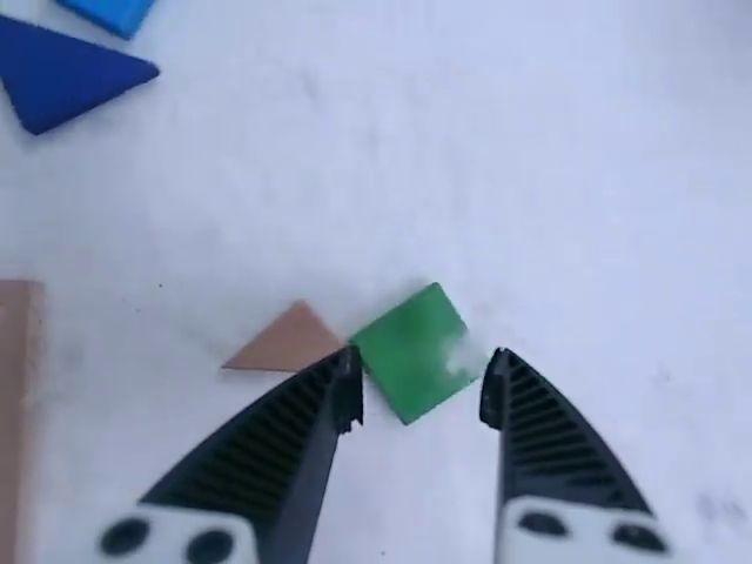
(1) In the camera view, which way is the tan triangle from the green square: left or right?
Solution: Left
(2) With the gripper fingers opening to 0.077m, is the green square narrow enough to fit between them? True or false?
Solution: True
